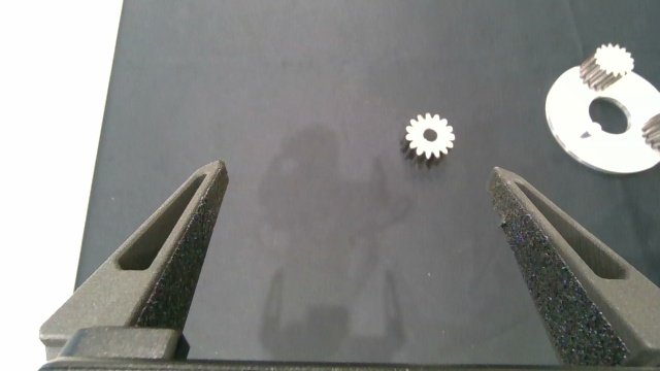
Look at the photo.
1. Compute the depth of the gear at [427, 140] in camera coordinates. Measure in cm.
35.6
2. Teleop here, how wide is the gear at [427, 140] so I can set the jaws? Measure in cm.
4.9
